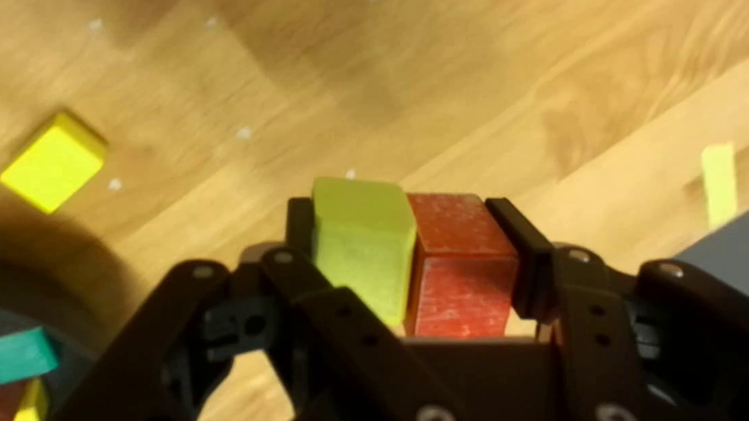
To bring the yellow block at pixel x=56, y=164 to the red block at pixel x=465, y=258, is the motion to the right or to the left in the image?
Right
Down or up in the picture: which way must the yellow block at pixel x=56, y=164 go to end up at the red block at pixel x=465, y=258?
Down
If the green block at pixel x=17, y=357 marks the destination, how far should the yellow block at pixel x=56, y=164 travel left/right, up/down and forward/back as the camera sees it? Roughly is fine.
Left by 2 inches / down by 4 inches / forward by 1 inch
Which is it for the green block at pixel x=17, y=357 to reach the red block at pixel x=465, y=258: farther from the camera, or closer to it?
Closer
